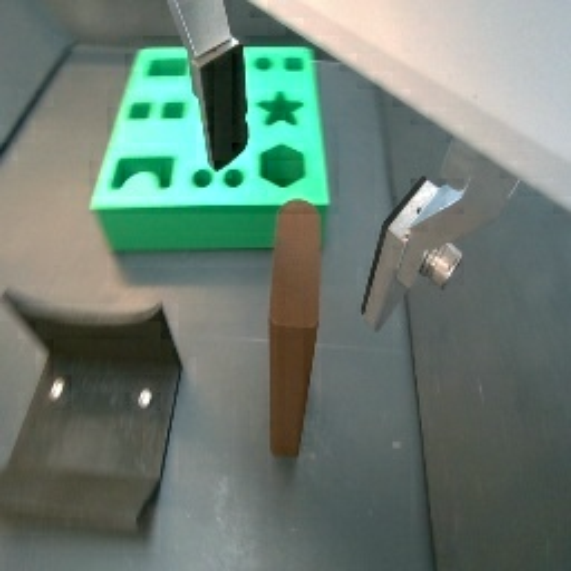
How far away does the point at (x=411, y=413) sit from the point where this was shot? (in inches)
Estimated at 11.7 in.
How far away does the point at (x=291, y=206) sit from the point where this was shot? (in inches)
Estimated at 7.6 in.
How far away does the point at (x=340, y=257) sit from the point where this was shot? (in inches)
Estimated at 14.6 in.
